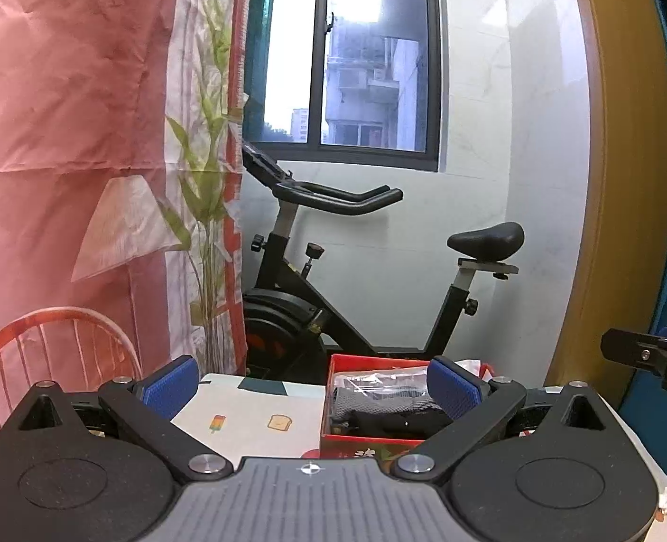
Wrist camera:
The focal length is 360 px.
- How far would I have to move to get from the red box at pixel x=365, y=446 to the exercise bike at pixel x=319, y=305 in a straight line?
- 69.7cm
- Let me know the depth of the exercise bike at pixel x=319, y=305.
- 109.8cm
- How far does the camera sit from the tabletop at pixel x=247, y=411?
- 63.1cm
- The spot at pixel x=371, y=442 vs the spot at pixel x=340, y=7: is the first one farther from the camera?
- No
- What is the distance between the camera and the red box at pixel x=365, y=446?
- 41.6cm
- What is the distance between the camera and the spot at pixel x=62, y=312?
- 30.3cm
